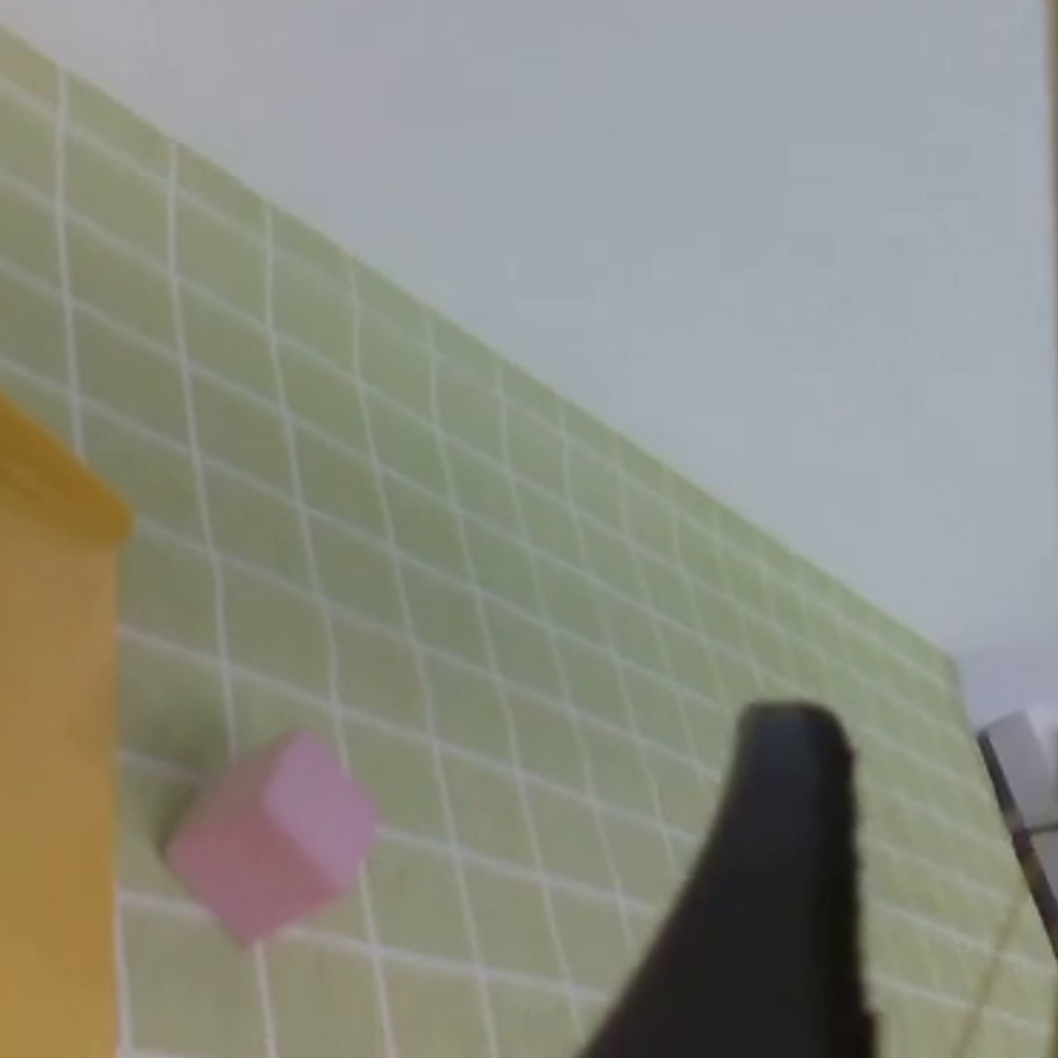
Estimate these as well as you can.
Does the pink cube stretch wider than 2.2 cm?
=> yes
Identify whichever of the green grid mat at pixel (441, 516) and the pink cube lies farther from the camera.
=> the green grid mat
